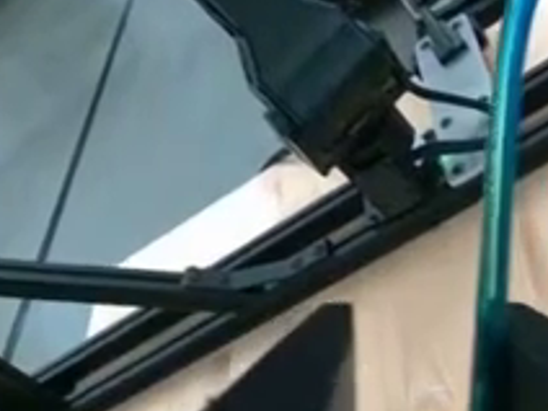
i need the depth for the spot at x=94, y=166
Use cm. 333.8
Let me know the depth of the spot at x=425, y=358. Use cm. 49.6
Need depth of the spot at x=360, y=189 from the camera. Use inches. 22.4
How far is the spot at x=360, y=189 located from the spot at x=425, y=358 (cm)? 12.9
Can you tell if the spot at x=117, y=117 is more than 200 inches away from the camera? No
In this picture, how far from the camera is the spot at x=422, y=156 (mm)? 557
